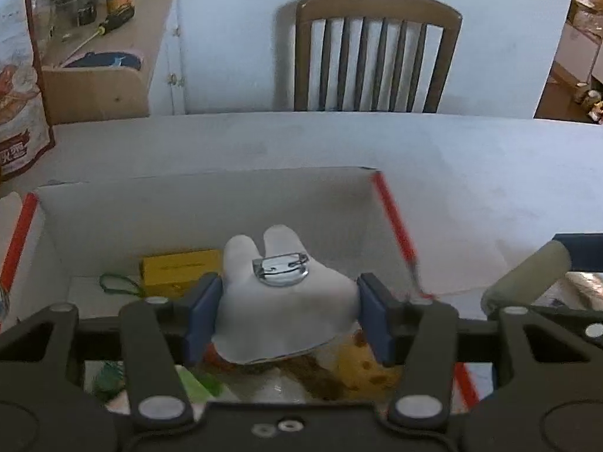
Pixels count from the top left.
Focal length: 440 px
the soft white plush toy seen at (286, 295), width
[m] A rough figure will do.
About 0.04 m, judging by the image.
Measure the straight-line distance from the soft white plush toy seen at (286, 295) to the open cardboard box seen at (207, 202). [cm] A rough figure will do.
Close to 21 cm.
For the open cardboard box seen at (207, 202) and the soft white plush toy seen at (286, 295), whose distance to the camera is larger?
The open cardboard box is further.
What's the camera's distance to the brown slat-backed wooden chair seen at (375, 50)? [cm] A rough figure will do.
Looks like 115 cm.
